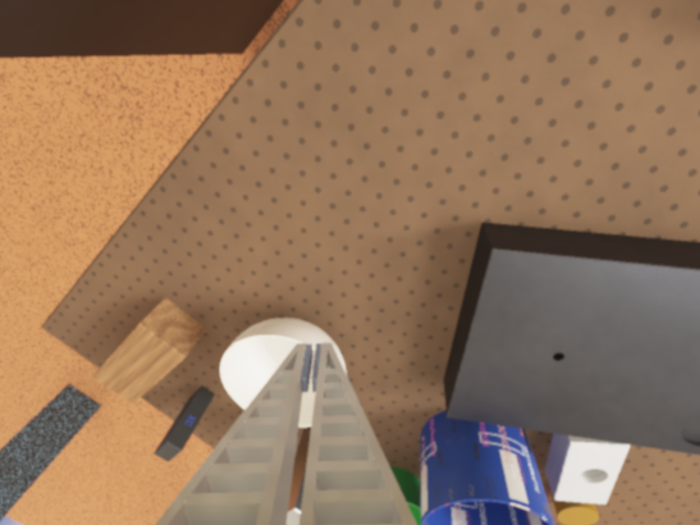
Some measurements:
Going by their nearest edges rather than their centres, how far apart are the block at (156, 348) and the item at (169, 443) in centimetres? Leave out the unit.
3

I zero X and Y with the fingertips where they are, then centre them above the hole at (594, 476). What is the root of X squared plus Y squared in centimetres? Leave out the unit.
25

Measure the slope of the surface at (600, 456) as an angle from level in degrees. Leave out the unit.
0

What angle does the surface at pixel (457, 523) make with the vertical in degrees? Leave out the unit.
0

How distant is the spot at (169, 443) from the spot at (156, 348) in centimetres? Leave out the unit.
7

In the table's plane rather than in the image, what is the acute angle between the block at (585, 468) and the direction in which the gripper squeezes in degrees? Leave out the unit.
84

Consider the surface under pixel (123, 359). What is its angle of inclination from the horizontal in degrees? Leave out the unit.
0

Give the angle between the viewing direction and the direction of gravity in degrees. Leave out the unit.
31

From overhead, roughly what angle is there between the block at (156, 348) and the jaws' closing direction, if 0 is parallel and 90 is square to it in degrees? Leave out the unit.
44

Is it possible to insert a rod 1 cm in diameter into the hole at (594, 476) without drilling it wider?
yes

